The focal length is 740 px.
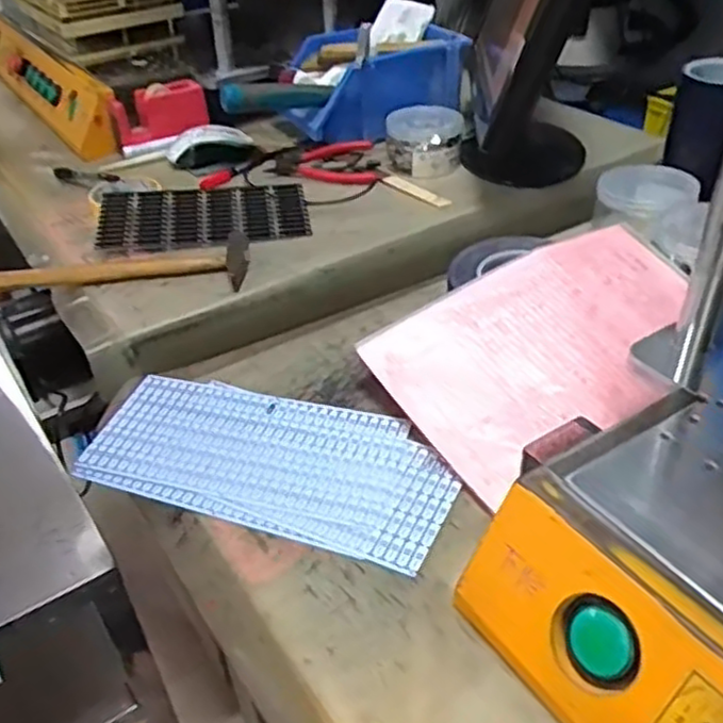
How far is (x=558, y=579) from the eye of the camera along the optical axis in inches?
15.52

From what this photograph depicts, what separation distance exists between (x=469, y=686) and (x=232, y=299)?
1.484 ft

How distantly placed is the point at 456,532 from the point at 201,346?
362 mm

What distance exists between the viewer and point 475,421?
0.55m

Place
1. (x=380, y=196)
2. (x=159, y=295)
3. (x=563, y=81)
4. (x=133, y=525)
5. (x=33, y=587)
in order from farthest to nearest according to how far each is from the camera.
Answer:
1. (x=563, y=81)
2. (x=133, y=525)
3. (x=380, y=196)
4. (x=159, y=295)
5. (x=33, y=587)

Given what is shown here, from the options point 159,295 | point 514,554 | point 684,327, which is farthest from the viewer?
point 159,295

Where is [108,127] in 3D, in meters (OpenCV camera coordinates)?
(-0.365, -0.337, 1.059)

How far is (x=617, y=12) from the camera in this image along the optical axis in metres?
2.24

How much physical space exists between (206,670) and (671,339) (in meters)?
1.08

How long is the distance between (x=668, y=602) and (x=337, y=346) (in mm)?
378

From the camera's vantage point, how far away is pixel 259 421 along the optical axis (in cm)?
59.3

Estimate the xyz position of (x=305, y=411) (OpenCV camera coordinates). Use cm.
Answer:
(-4.6, 4.1, 60.2)

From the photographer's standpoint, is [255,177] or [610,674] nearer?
[610,674]

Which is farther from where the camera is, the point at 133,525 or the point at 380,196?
the point at 133,525

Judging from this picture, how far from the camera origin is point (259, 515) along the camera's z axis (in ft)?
1.68

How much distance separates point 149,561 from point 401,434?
75.9cm

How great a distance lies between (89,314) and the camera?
0.75 meters

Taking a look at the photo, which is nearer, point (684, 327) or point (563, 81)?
point (684, 327)

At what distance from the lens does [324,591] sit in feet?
1.53

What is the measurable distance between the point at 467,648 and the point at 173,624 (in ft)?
3.10

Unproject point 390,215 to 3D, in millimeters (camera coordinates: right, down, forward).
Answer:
(34, -172, 877)

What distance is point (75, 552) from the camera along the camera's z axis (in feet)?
2.04

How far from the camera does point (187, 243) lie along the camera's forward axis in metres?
0.84
